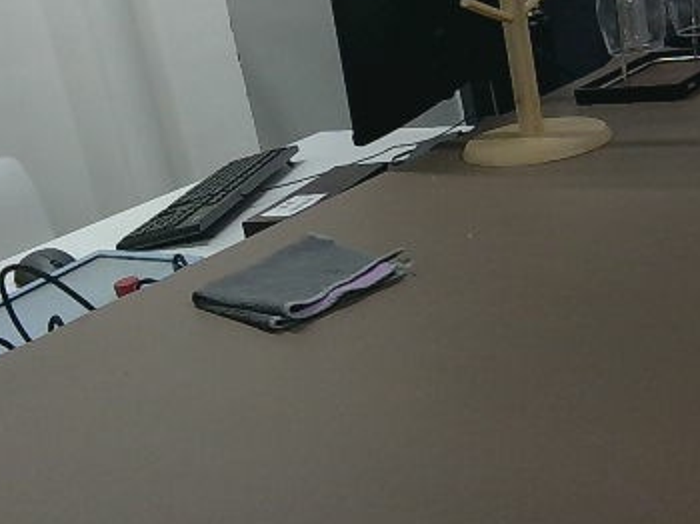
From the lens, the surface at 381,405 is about 20 inches away.
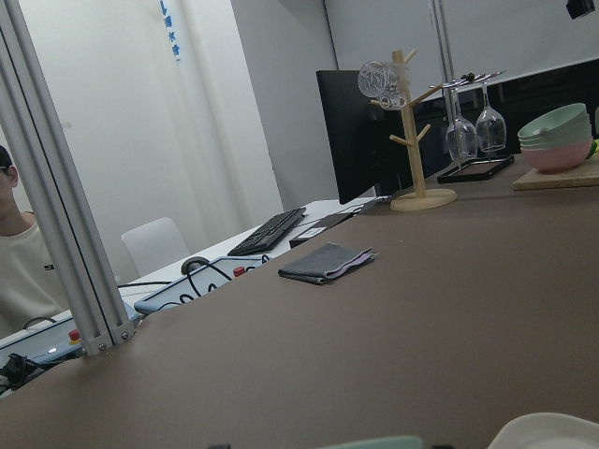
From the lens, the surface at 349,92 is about 43 inches away.
